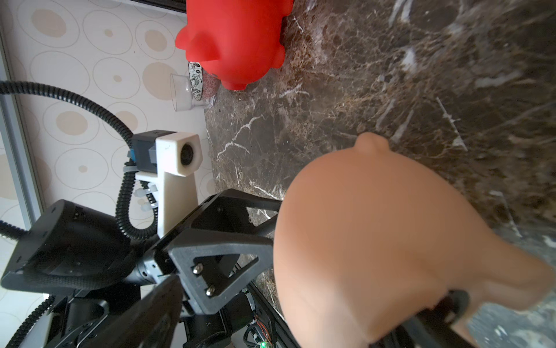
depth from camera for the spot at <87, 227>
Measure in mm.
It's about 169 millimeters away.
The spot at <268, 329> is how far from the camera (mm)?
I'd estimate 393 millimeters.
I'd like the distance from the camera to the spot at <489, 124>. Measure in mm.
The camera is 105 millimeters from the spot at <489, 124>.
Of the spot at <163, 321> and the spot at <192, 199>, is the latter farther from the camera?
yes
